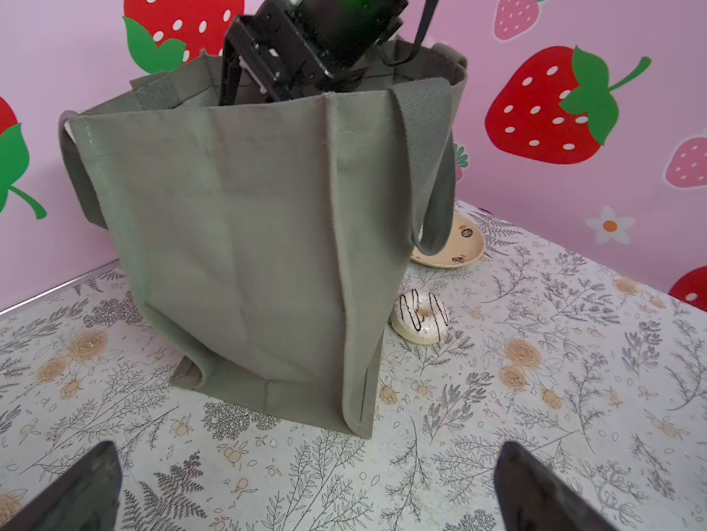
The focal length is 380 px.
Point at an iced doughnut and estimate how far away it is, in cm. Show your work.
Position in the image: (420, 316)
Edges: (409, 341), (433, 294)
Size in the image = √((433 − 409)² + (341 − 294)²) = 53 px
Physical size ≈ 6.3 cm
Depth = focal length × physical size / size in the image = 380 × 6.3 / 53 = 45.2 cm
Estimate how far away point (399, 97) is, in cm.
23.8
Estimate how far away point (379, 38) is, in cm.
23.1
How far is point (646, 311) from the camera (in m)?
0.491
